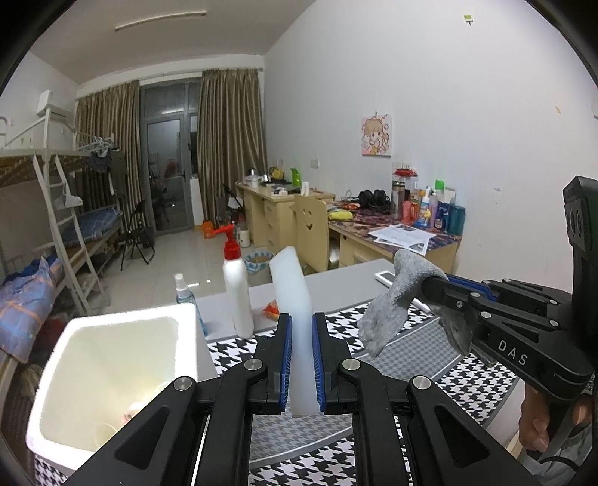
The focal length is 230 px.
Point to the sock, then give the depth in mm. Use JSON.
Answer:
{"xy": [396, 299], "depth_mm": 156}

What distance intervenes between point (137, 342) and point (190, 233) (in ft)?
12.037

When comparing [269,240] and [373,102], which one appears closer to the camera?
[373,102]

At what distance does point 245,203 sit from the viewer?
2.889 m

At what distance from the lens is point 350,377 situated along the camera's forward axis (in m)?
0.074

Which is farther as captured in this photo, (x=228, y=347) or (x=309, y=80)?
(x=309, y=80)

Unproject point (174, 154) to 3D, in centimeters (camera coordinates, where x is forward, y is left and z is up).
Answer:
(306.0, 206.2, 173.2)

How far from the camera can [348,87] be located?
146.0 centimetres

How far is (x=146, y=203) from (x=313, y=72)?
3126 millimetres

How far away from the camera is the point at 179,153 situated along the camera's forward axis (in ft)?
10.139

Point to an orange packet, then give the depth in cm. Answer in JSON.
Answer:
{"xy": [270, 308], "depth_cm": 45.5}

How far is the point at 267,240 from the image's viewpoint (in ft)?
7.604

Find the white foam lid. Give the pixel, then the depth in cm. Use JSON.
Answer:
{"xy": [293, 299], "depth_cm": 14.6}

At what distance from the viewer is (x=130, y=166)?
2.622m

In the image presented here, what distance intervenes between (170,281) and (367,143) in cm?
215.2

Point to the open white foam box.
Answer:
[111, 374]

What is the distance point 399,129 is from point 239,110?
2.954 metres

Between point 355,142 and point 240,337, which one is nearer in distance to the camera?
point 240,337

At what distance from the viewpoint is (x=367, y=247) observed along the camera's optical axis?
927 mm

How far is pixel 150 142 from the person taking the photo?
278.0 cm

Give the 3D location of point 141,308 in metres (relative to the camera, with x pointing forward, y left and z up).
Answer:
(1.605, 1.376, -0.409)
